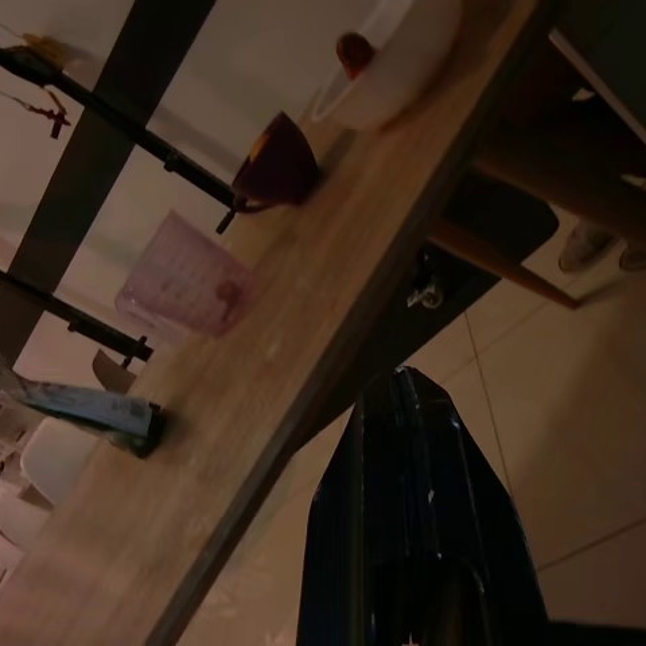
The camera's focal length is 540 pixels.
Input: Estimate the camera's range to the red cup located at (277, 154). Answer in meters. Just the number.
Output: 0.471
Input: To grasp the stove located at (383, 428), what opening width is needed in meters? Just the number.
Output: stove not visible
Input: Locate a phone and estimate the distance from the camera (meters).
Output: can't see any phone
